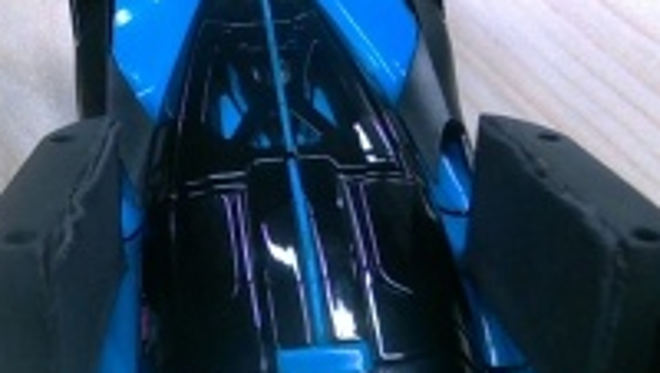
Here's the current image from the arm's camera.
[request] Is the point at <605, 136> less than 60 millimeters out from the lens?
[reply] no
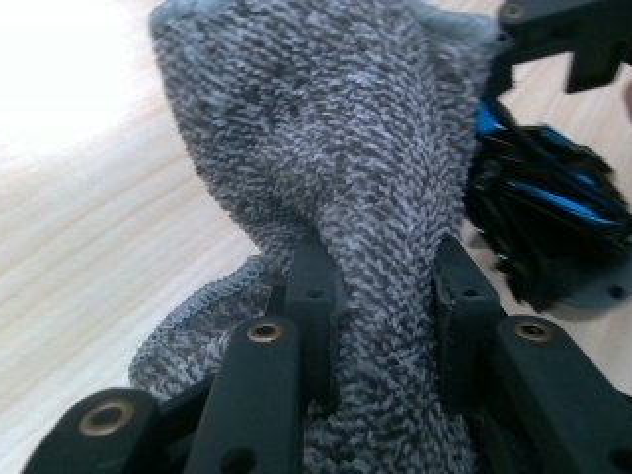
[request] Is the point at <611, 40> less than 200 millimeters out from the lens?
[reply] yes
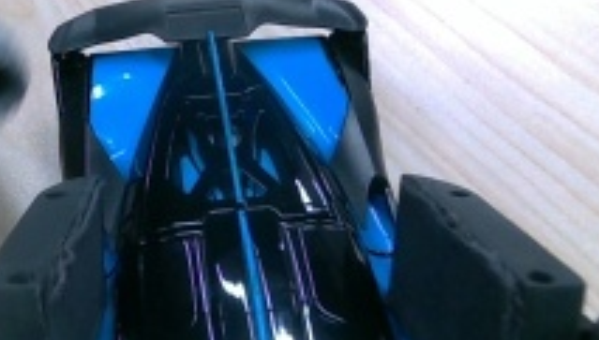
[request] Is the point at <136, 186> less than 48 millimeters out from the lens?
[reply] no
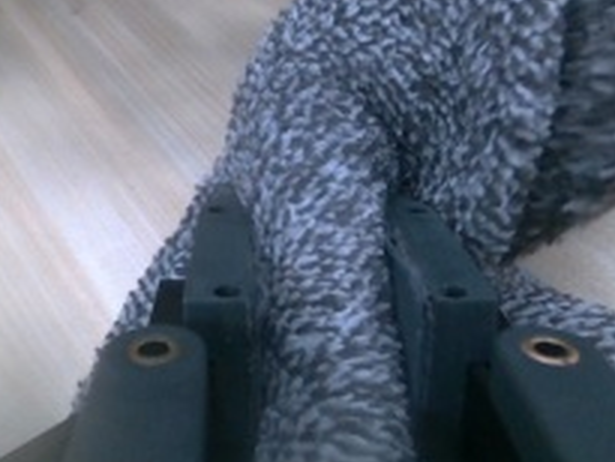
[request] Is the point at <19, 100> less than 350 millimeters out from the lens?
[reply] yes
